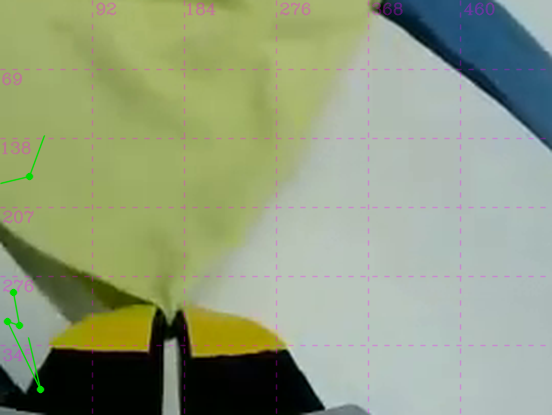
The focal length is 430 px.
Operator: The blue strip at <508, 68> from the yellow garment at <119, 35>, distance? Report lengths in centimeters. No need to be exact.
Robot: They're about 26 cm apart.
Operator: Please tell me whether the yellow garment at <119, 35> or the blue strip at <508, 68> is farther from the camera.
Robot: The blue strip, by depth.
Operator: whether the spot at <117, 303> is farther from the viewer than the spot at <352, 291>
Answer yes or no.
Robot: no
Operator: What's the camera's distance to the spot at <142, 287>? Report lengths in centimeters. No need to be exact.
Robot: Depth: 15 cm.
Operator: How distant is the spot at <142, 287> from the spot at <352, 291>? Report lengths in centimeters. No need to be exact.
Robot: roughly 8 cm
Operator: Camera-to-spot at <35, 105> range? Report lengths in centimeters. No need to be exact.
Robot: I'd estimate 16 cm.
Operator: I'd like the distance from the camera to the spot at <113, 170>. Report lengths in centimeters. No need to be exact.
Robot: Looks like 16 cm.
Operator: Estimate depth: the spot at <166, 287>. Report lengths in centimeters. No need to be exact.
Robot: Around 15 cm.
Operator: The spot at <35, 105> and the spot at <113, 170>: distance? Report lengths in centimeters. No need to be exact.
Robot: Around 5 cm.
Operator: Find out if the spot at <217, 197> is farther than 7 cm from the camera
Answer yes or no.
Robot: yes
